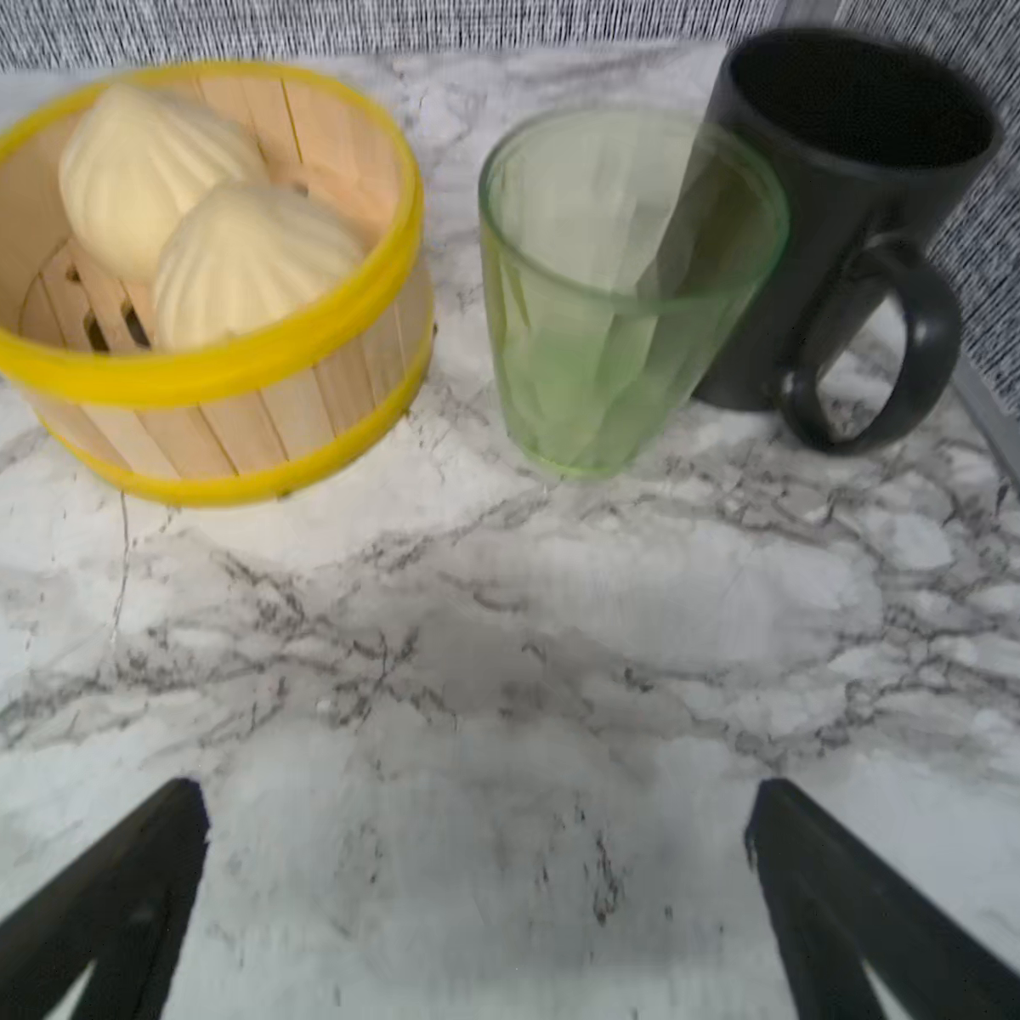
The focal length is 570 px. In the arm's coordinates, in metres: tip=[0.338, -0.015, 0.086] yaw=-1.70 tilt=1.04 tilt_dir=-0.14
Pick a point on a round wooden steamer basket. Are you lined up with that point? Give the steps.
Round wooden steamer basket: pixel (231, 424)
Where the gripper would land if lowered vertically: (480, 851)
Error right in the picture ≈ -0.080 m
Error up in the picture ≈ 0.107 m
Picture right, in the arm's axes = (cos(yaw), sin(yaw)) = (cos(-1.70), sin(-1.70)) = (-0.129, -0.992)
Picture up, in the arm's axes = (-sin(yaw), cos(yaw)) = (0.992, -0.129)
Move = error right · picture right + error up · picture up = -0.080 · (-0.129, -0.992) + 0.107 · (0.992, -0.129) = (0.116, 0.066) m
Goal = tip + move = (0.338, -0.015) + (0.116, 0.066) = (0.454, 0.051) m
Distance to move = √(0.116² + 0.066²) = 0.133 m
Lined up (within 0.02 m)? 0.133 ≥ 0.02, so no
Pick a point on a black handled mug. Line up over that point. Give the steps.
Black handled mug: pixel (860, 221)
Where the gripper would land if lowered vertically: (480, 851)
Error right in the picture ≈ 0.110 m
Error up in the picture ≈ 0.146 m
Picture right, in the arm's axes = (cos(yaw), sin(yaw)) = (cos(-1.70), sin(-1.70)) = (-0.129, -0.992)
Picture up, in the arm's axes = (-sin(yaw), cos(yaw)) = (0.992, -0.129)
Move = error right · picture right + error up · picture up = 0.110 · (-0.129, -0.992) + 0.146 · (0.992, -0.129) = (0.131, -0.128) m
Goal = tip + move = (0.338, -0.015) + (0.131, -0.128) = (0.469, -0.143) m
Distance to move = √(0.131² + (-0.128)²) = 0.183 m
Already lined up (within 0.02 m)? 0.183 ≥ 0.02, so no
